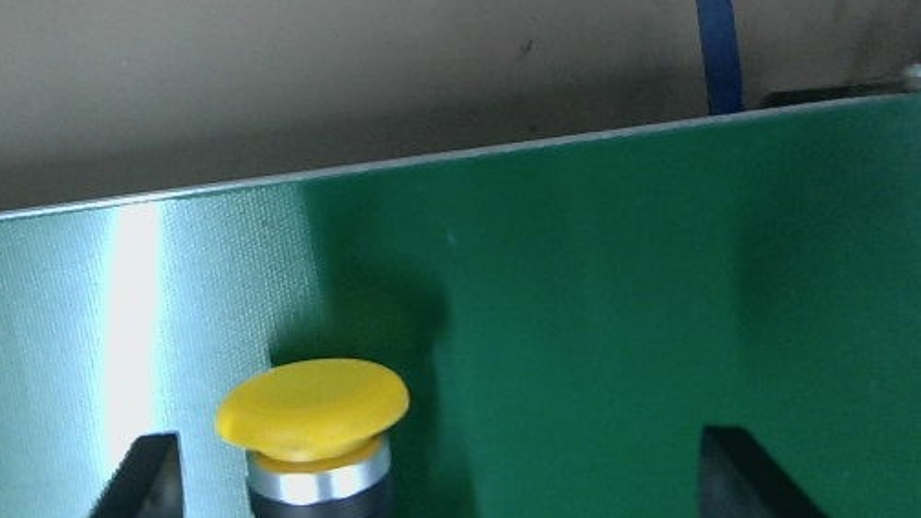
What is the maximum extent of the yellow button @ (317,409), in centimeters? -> Probably 3.8 centimeters.
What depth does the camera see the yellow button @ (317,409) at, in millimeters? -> That's 167 millimeters.
